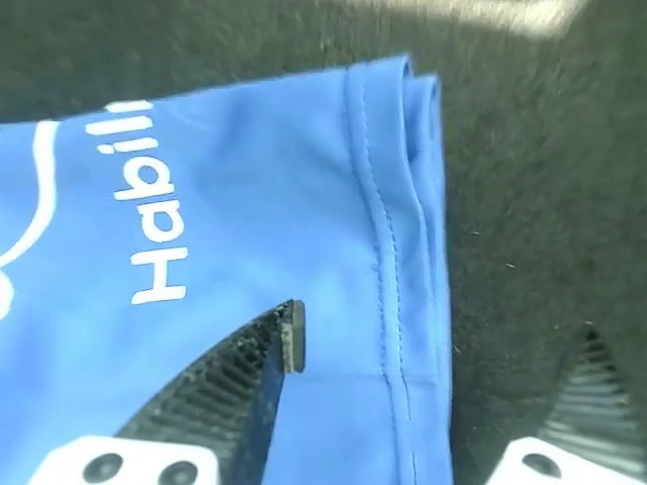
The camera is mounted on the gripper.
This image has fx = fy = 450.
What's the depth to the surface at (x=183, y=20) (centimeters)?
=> 16.0 cm
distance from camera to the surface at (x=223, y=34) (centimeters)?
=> 15.9 cm
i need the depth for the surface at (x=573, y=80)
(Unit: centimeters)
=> 14.8 cm
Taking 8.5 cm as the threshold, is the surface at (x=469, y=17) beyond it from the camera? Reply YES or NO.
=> YES
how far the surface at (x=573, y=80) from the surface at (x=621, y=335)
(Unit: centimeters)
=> 8.7 cm
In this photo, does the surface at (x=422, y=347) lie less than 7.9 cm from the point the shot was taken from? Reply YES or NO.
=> NO
